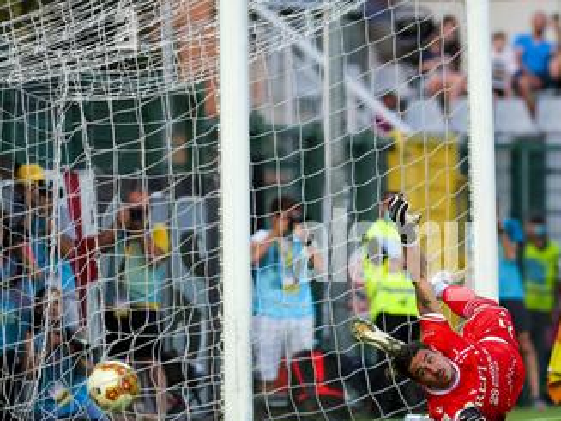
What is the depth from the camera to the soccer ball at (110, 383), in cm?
1121.9
